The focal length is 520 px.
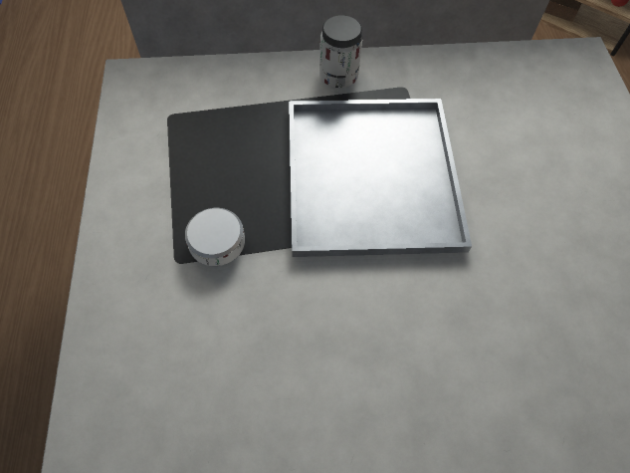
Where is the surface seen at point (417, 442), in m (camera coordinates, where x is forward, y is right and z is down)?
(0.658, 0.130, 0.260)

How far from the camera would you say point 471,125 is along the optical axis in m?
0.91

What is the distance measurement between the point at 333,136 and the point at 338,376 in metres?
0.41

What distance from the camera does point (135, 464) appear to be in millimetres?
640

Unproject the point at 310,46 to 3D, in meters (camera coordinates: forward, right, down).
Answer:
(1.292, -0.012, -0.472)

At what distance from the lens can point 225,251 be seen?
74.4 centimetres

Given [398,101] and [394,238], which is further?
[398,101]

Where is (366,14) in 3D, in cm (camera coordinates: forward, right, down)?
(122.5, 12.2, -52.2)

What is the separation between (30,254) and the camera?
166.5 centimetres

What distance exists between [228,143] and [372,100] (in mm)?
263

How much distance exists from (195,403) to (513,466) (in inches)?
16.05

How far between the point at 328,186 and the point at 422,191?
5.94 inches

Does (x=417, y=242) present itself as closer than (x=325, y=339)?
No

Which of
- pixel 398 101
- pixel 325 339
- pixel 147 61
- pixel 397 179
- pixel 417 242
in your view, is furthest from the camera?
pixel 147 61

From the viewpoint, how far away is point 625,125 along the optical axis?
0.92 m

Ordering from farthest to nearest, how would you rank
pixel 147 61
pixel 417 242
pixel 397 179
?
pixel 147 61, pixel 397 179, pixel 417 242

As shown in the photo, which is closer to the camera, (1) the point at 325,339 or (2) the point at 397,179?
(1) the point at 325,339

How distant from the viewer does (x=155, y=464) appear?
640 millimetres

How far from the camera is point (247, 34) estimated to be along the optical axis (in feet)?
4.09

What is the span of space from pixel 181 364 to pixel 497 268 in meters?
0.48

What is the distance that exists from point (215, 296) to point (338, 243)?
0.20 m

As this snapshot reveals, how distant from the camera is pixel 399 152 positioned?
0.88 m

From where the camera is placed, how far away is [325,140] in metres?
0.89
